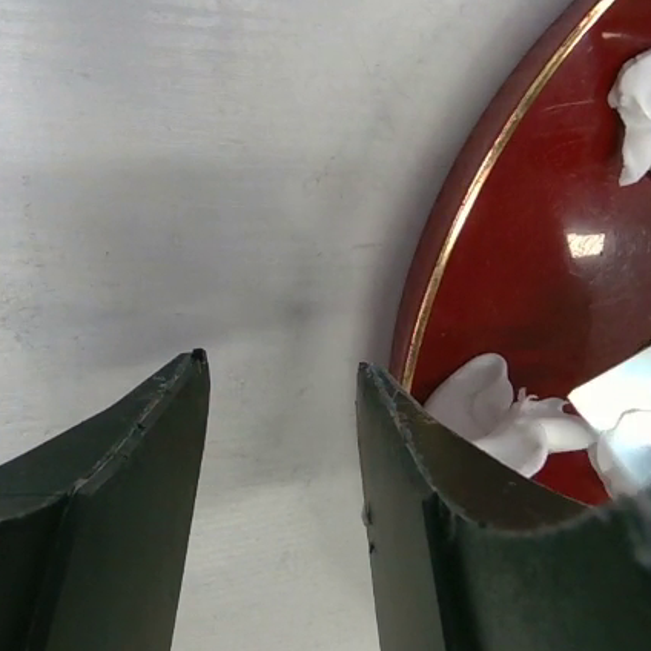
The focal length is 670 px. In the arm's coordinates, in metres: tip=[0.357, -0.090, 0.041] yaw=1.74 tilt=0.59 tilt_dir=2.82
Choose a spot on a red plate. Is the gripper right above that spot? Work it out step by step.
Red plate: at (547, 257)
Where the gripper would land: (247, 318)
Offset right in the image ≈ 0.089 m
Offset up in the image ≈ 0.010 m
Image right, in the arm's axes = (cos(yaw), sin(yaw)) = (cos(1.74), sin(1.74)) = (-0.168, 0.986)
Image up, in the arm's axes = (-sin(yaw), cos(yaw)) = (-0.986, -0.168)
Move = offset right * image right + offset up * image up = 0.089 * (-0.168, 0.986) + 0.010 * (-0.986, -0.168) = (-0.025, 0.086) m
Goal = tip + move = (0.357, -0.090) + (-0.025, 0.086) = (0.332, -0.004) m
Length of the move = sqrt((-0.025)^2 + 0.086^2) = 0.090 m
Lined up (within 0.02 m)? 0.090 >= 0.02, so no
